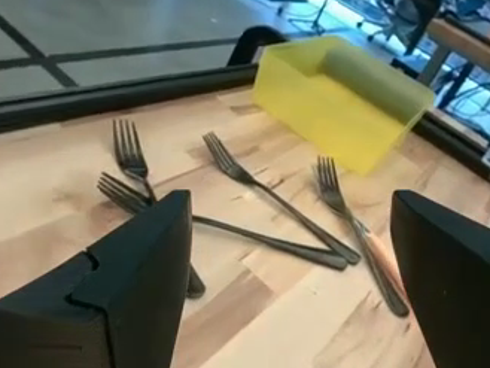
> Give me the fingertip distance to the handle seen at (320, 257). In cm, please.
about 29.7 cm
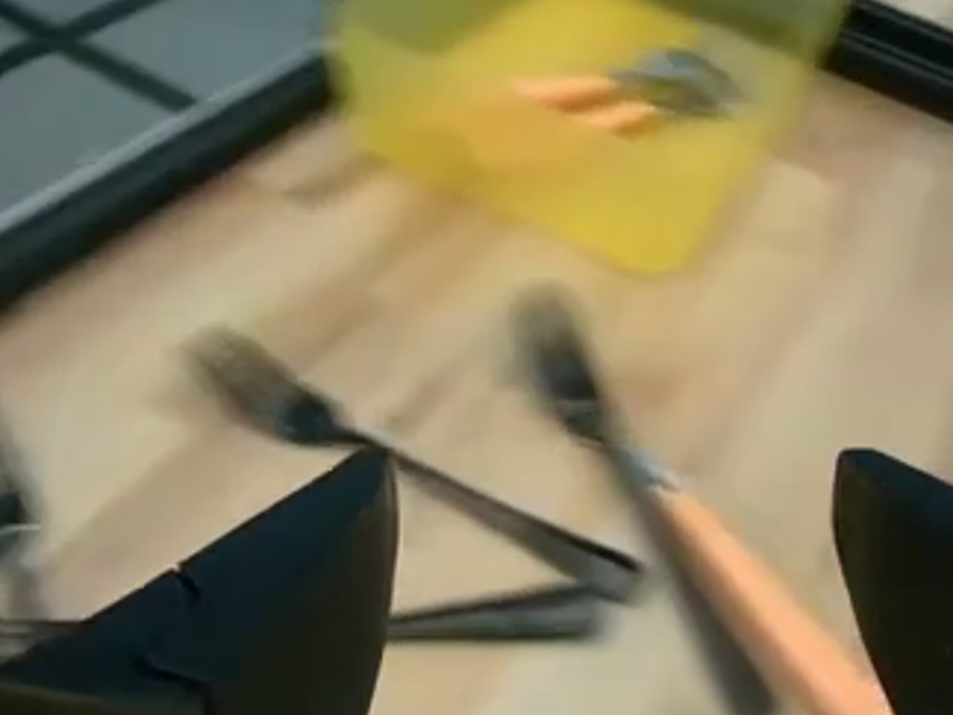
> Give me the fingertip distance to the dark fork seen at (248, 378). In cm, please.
about 26.0 cm
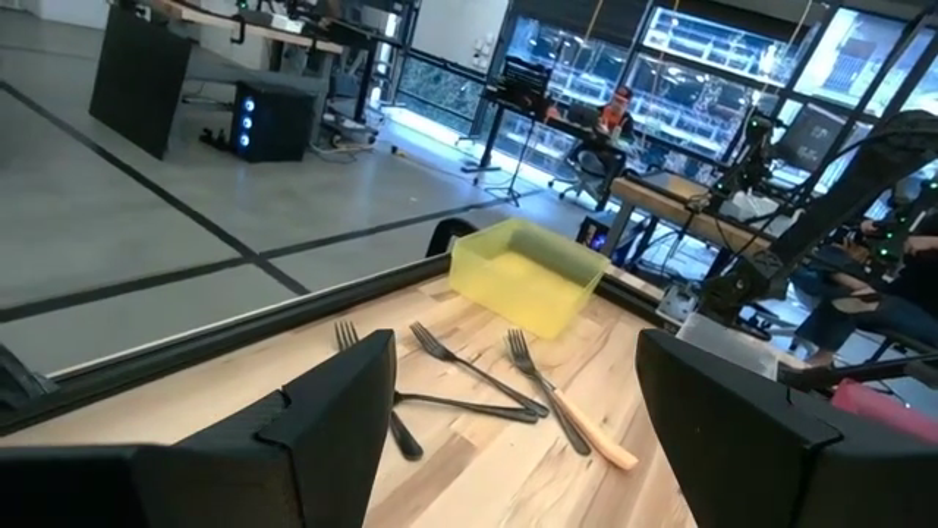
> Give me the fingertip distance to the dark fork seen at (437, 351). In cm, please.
about 42.6 cm
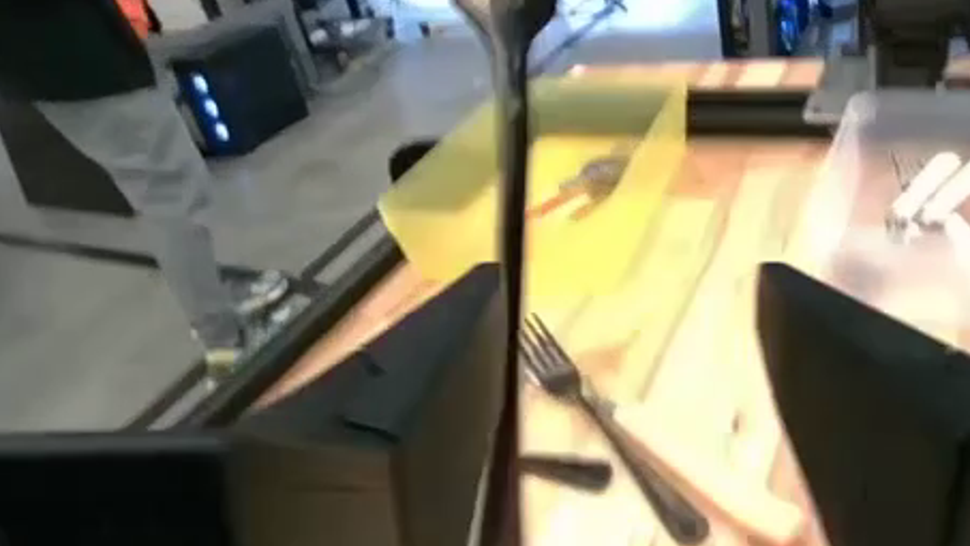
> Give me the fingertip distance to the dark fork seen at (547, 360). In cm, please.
about 33.0 cm
